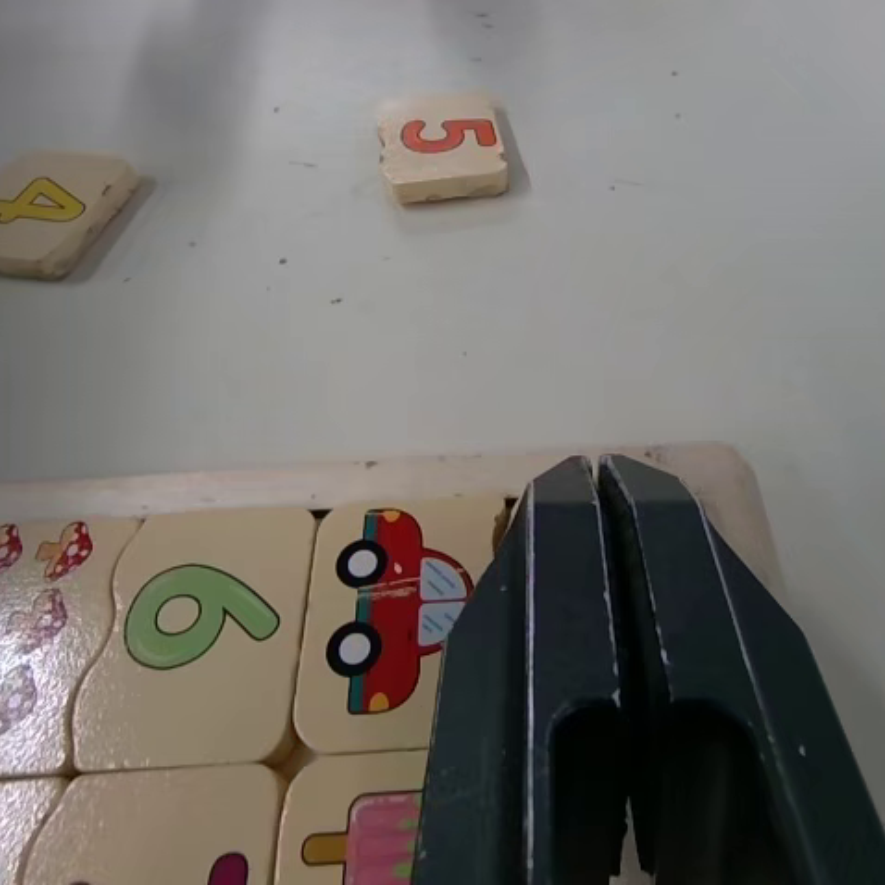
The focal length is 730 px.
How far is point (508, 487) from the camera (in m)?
0.11
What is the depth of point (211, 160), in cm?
16.7
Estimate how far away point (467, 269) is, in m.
0.14
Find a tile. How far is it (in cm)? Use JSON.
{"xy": [189, 685], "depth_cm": 9.5}
